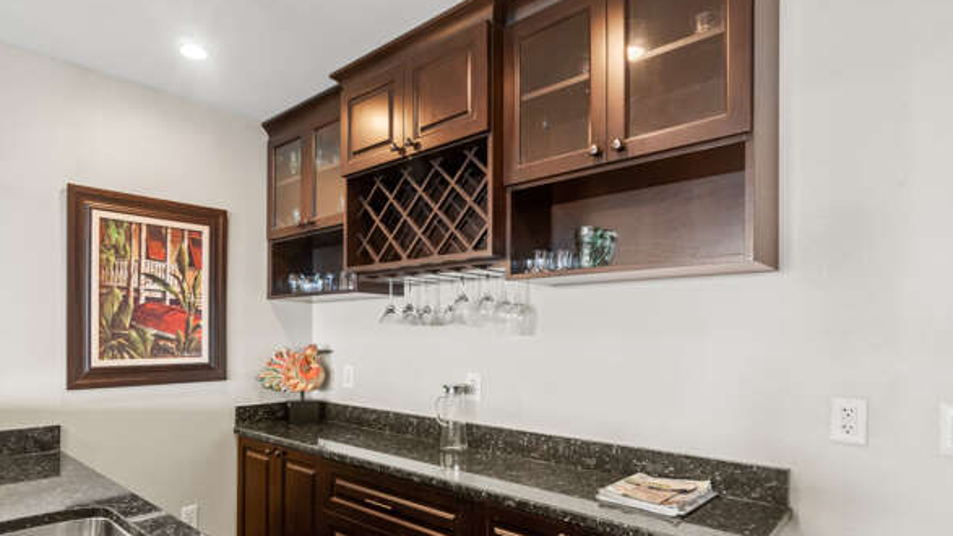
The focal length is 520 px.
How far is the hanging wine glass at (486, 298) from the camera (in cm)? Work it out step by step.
Edges: (488, 272), (485, 324)
Physical span: about 18.1 cm
Apparent span = sqrt((488 - 485)^2 + (324 - 272)^2) = 52 px
Depth = focal length * physical span / apparent span = 520 * 18.1 / 52 = 181.0 cm
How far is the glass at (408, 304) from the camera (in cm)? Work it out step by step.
Edges: (409, 277), (409, 324)
Physical span: about 18.0 cm
Apparent span = 324 - 277 = 47 px
Depth = focal length * physical span / apparent span = 520 * 18.0 / 47 = 199.1 cm
